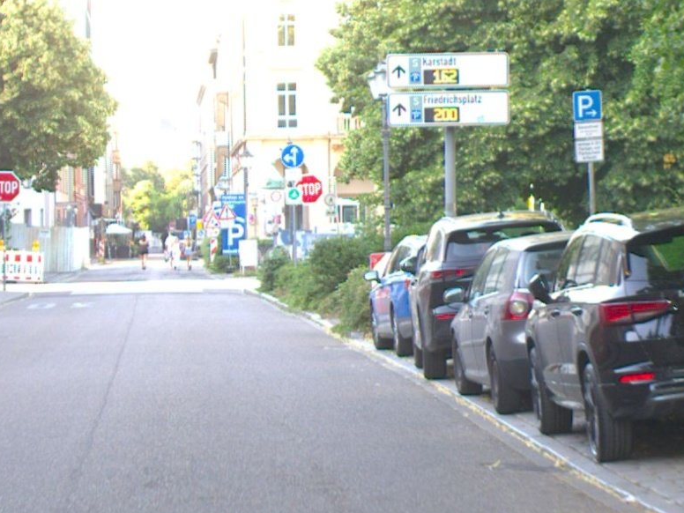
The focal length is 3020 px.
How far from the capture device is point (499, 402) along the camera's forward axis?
2682 cm

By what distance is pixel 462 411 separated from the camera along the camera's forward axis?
25.6m

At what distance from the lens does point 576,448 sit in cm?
2151

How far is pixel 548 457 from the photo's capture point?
68.5 ft

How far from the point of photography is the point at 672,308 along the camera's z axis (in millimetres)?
19627

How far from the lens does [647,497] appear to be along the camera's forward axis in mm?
17931

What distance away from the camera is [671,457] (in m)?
20.1

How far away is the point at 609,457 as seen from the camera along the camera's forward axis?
2055 cm

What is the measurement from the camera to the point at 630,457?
2021 centimetres
